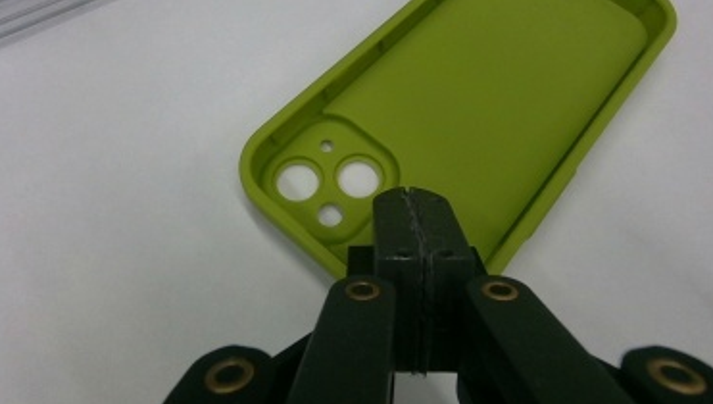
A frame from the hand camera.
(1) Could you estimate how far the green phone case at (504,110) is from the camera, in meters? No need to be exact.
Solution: 0.13 m
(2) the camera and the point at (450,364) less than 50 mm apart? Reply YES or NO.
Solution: NO
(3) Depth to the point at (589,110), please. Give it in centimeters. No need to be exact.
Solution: 14 cm
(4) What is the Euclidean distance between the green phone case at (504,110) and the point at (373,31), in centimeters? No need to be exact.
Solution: 5 cm
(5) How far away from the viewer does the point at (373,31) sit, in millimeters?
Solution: 136 mm
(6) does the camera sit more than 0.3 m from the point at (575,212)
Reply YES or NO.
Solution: NO
